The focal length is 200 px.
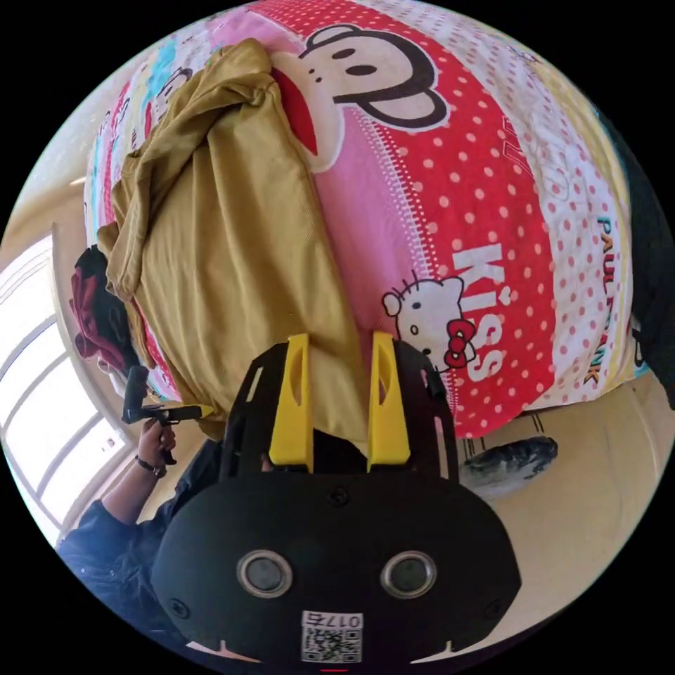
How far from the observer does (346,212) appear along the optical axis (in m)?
0.111

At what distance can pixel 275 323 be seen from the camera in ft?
0.501

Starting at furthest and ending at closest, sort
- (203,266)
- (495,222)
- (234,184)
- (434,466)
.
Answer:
(203,266) > (234,184) > (495,222) > (434,466)

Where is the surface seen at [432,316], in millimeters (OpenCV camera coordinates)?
(63, -19, 120)

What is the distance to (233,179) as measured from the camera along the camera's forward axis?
11.3 centimetres

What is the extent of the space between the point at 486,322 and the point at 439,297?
3.8 centimetres

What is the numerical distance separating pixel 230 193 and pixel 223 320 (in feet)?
0.408

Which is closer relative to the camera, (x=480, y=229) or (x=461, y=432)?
(x=480, y=229)

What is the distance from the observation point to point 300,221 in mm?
117

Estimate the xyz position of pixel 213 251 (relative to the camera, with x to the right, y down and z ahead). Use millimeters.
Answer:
(-121, -91, 157)

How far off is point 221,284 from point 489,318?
228 millimetres

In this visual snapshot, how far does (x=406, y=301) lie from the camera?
0.400 ft

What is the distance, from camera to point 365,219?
0.109m

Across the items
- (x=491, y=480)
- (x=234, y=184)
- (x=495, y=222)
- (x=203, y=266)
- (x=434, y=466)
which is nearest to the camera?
(x=434, y=466)

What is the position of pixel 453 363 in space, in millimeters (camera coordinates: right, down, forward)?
(84, 14, 128)

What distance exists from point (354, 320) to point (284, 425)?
3.63 inches

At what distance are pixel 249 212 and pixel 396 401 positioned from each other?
0.544ft

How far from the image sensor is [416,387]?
0.272 ft

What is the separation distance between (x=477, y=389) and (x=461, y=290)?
0.079m

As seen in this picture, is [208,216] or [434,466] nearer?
[434,466]

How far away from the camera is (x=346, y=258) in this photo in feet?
0.403

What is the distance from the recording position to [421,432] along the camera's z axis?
0.066 m

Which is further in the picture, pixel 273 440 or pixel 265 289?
pixel 265 289
